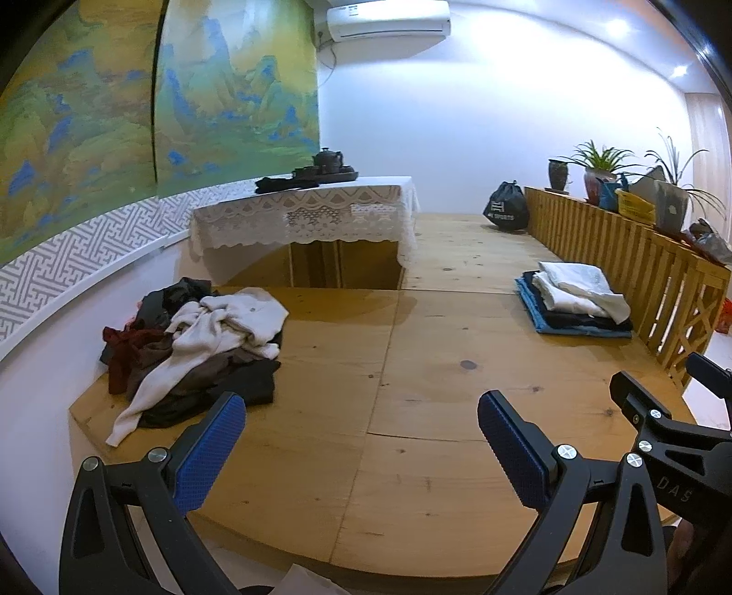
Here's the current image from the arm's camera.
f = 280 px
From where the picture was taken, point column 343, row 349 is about 23 inches away.
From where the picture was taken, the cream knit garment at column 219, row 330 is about 20 inches away.
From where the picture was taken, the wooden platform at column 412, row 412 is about 16 inches away.
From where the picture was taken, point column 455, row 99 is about 61 inches away.
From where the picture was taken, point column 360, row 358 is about 21 inches away.
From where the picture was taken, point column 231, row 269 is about 43 inches away.
